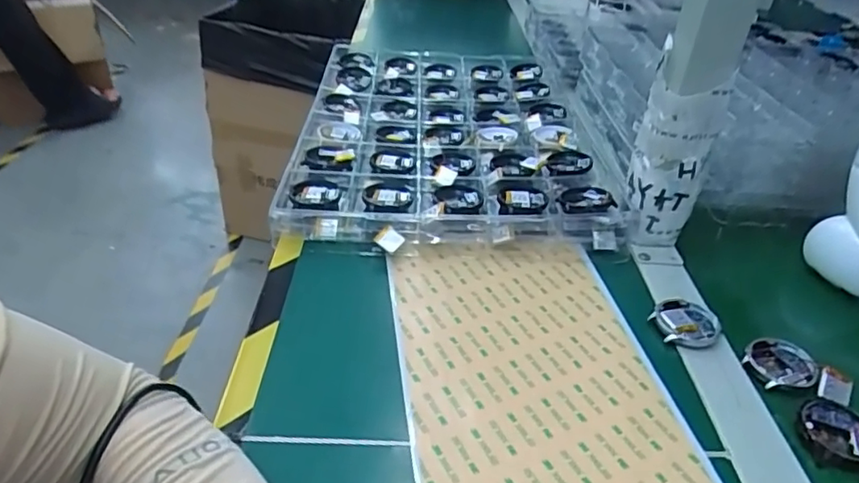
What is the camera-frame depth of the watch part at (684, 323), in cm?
42.9
